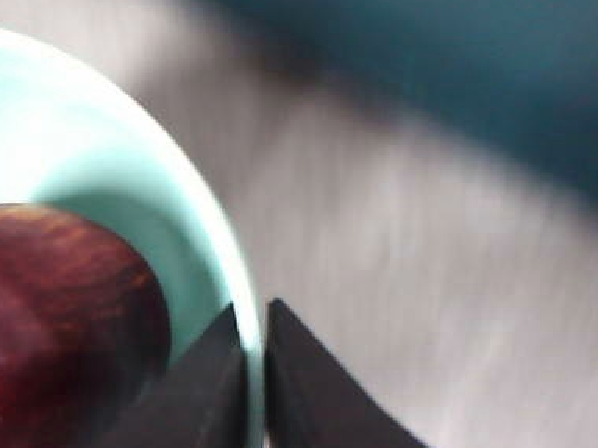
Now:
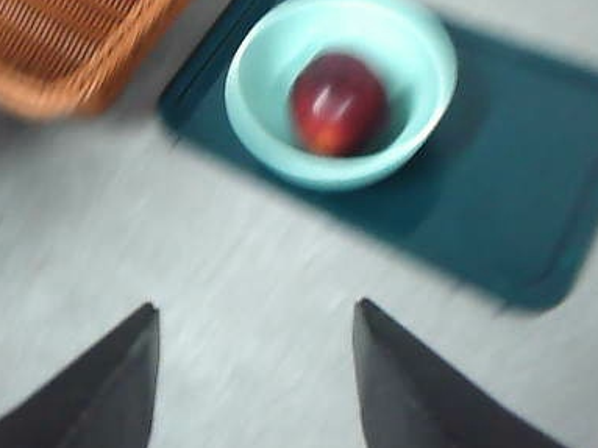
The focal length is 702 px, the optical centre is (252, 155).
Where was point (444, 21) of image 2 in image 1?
out of view
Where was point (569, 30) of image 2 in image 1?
out of view
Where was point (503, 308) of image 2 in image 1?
out of view
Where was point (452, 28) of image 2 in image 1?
out of view
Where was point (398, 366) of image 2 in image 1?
on the gripper
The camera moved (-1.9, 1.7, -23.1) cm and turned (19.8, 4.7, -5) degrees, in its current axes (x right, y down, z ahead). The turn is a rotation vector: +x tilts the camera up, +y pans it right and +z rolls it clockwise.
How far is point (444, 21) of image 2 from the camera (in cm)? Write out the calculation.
Match in image 1: out of view, so can't triangulate
Depth: about 46.0 cm
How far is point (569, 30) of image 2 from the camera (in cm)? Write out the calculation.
Match in image 1: out of view, so can't triangulate
Depth: about 44.4 cm
